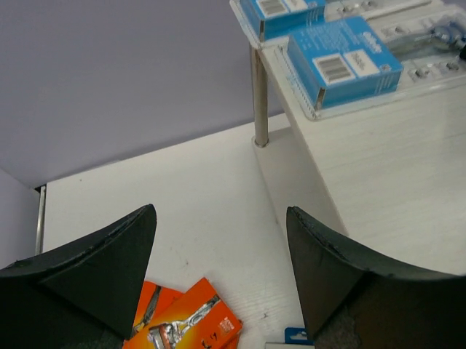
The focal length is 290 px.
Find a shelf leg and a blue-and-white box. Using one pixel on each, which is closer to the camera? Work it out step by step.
Shelf leg: at (258, 70), depth: about 40.8 cm
Blue-and-white box: at (344, 65), depth: about 23.6 cm
Depths: 23.6 < 40.8
Closer to the camera: blue-and-white box
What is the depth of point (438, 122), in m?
0.223
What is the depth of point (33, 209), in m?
0.658
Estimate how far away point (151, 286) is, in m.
0.501
